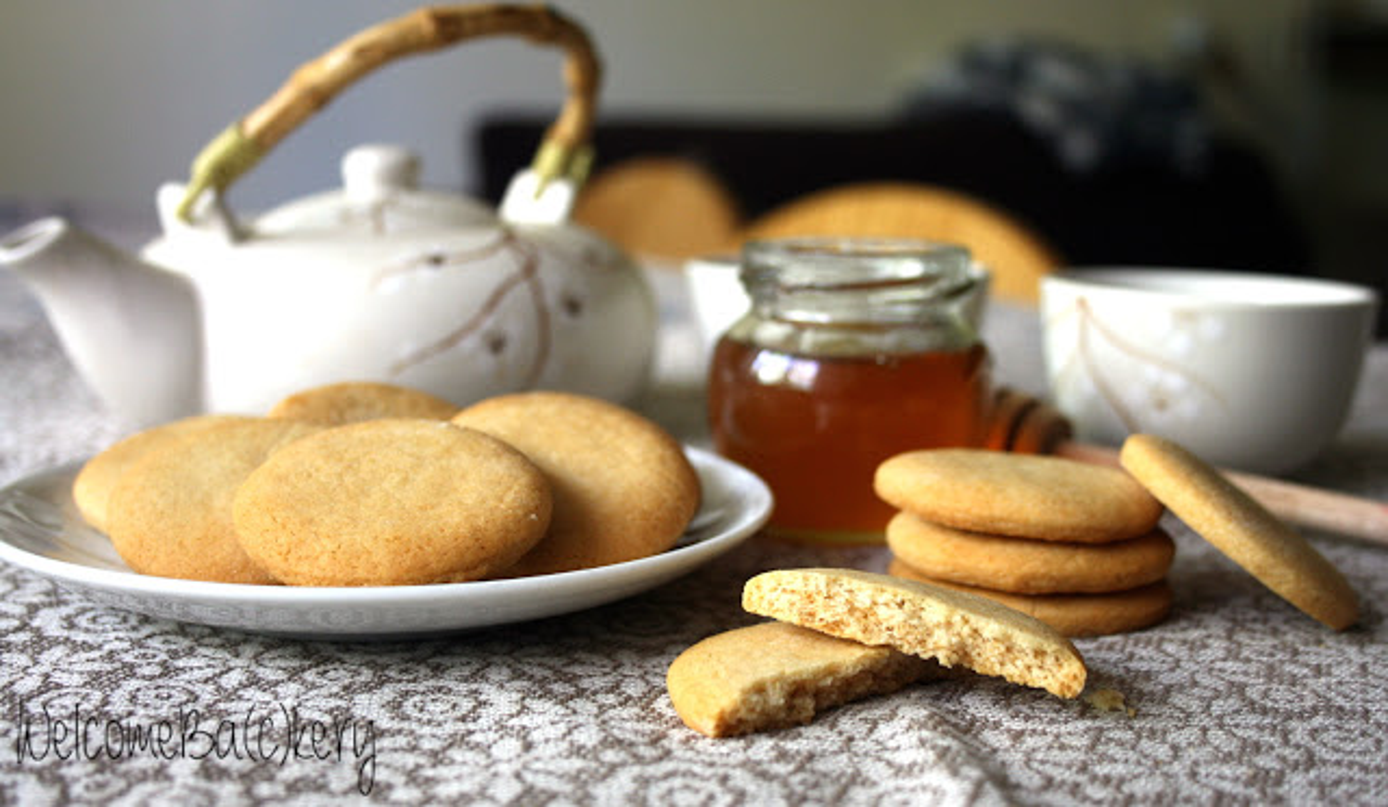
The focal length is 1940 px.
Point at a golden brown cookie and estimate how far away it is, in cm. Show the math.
Location: (920, 621)
Opposite edges: (747, 582), (1085, 669)
Apparent size = sqrt((1085 - 747)^2 + (669 - 582)^2) = 349 px
Actual size ≈ 6.6 cm
Depth = focal length * actual size / apparent size = 1940 * 6.6 / 349 = 36.7 cm
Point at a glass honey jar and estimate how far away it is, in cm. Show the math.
Location: (849, 374)
Opposite edges: (768, 532), (927, 241)
Apparent size = sqrt((927 - 768)^2 + (532 - 241)^2) = 332 px
Actual size ≈ 7.9 cm
Depth = focal length * actual size / apparent size = 1940 * 7.9 / 332 = 46.2 cm
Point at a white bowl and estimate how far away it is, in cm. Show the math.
Location: (1206, 359)
Opposite edges: (1046, 346), (1358, 372)
Apparent size = sqrt((1358 - 1046)^2 + (372 - 346)^2) = 313 px
Actual size ≈ 8.0 cm
Depth = focal length * actual size / apparent size = 1940 * 8.0 / 313 = 49.6 cm
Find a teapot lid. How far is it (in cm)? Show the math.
Location: (376, 200)
Opposite edges: (256, 220), (489, 207)
Apparent size = sqrt((489 - 256)^2 + (220 - 207)^2) = 233 px
Actual size ≈ 6.5 cm
Depth = focal length * actual size / apparent size = 1940 * 6.5 / 233 = 54.1 cm
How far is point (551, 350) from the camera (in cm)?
53.5
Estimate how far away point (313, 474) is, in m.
0.39
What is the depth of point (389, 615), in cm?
37.0
